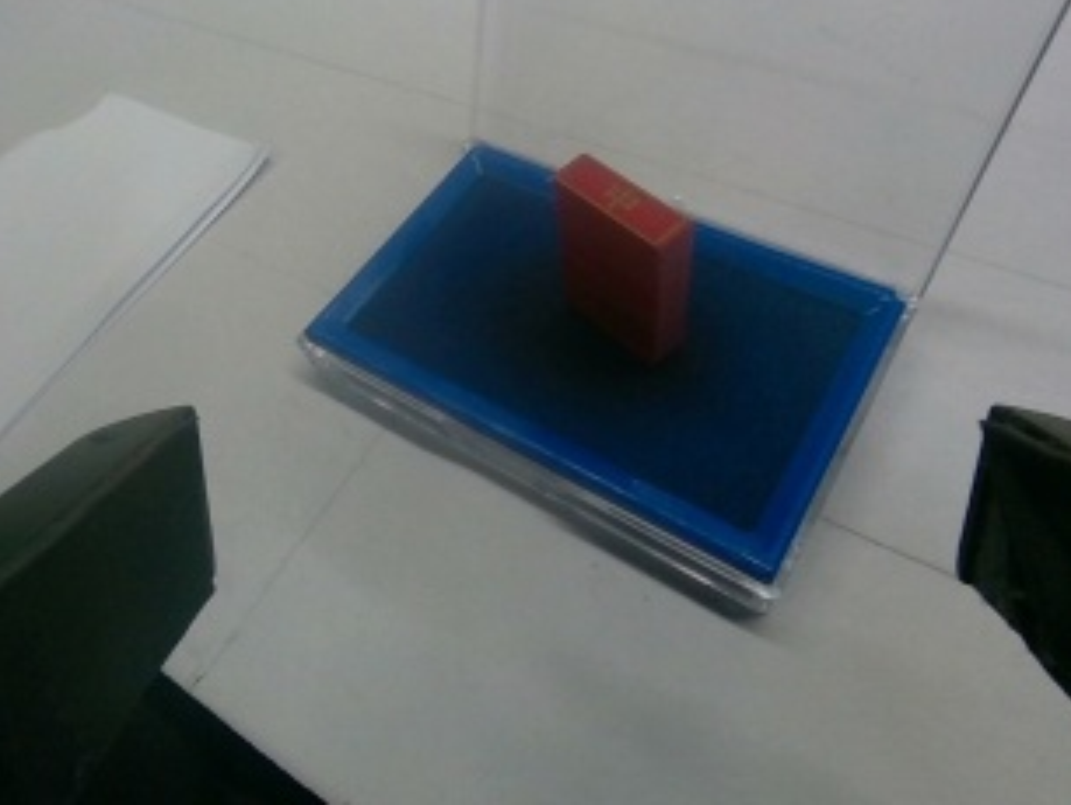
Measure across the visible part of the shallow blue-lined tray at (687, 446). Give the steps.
Real size ≈ 13.1 cm
Opposite edges: (393, 235), (834, 455)
Apparent size = √((834 − 393)² + (455 − 235)²) = 493 px
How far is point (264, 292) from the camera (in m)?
0.238
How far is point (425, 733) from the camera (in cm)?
16.4
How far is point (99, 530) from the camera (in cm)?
7.0
